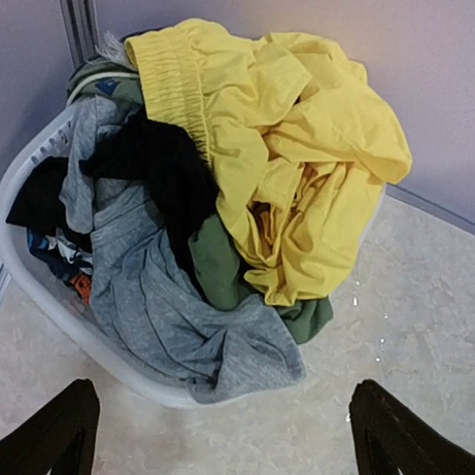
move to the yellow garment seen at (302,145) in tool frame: Right by 6.1 centimeters, up by 3.0 centimeters, forward by 20.4 centimeters.
